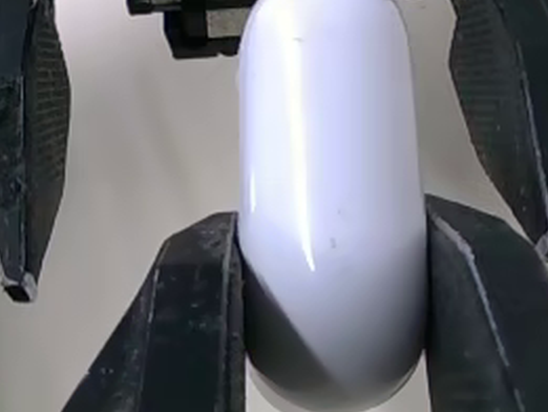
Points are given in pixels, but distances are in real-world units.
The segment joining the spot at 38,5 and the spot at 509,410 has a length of 10 cm.
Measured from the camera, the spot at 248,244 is 9 cm away.
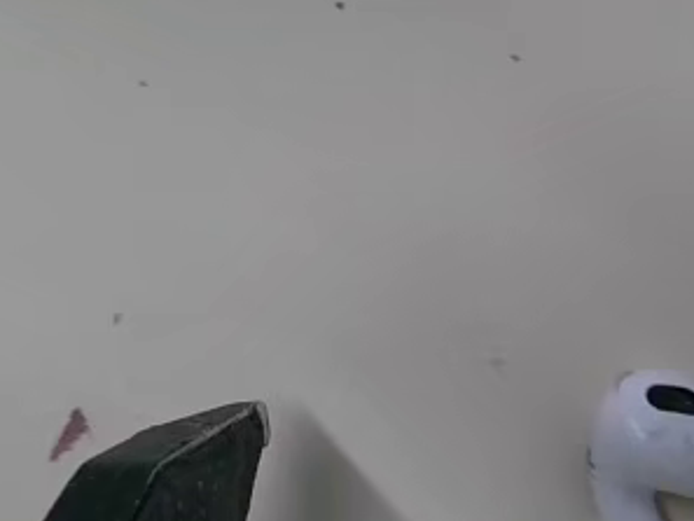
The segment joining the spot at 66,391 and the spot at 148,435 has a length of 4 cm.
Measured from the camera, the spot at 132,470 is 8 cm away.
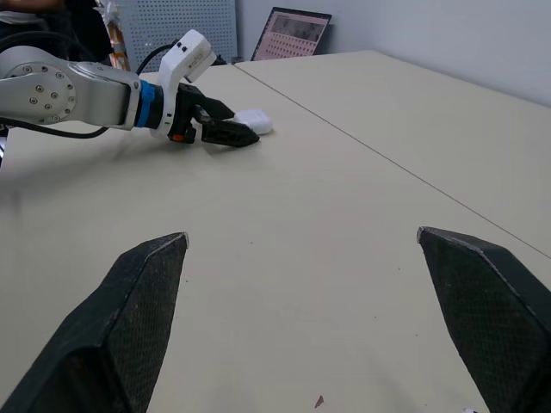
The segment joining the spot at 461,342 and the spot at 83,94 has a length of 36 cm.
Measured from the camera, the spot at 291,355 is 20 cm away.
